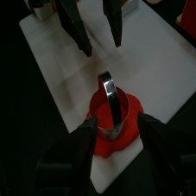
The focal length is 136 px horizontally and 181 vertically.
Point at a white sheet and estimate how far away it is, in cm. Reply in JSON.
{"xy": [164, 53], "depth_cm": 27.0}
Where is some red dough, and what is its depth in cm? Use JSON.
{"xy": [129, 133], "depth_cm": 20.8}
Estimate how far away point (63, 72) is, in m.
0.273
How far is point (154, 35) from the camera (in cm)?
28.8
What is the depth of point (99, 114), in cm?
21.8
